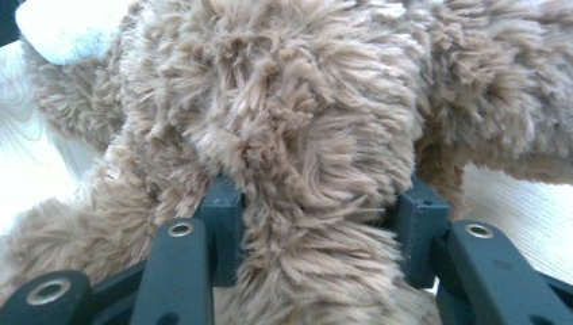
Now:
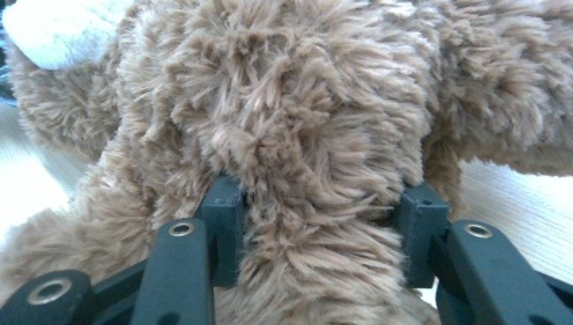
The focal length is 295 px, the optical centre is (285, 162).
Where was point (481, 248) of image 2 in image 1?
on the gripper
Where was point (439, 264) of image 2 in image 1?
on the gripper
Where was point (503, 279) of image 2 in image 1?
on the gripper
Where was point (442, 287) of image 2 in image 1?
on the gripper
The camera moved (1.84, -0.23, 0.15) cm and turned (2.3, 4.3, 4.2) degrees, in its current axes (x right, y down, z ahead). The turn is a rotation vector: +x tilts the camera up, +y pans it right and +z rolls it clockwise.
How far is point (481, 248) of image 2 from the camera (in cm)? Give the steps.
Same point in image 1: it moves with the camera, so can't triangulate
Depth by eye ≈ 6.2 cm
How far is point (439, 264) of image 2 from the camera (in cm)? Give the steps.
Same point in image 1: it moves with the camera, so can't triangulate
Depth by eye ≈ 7.2 cm
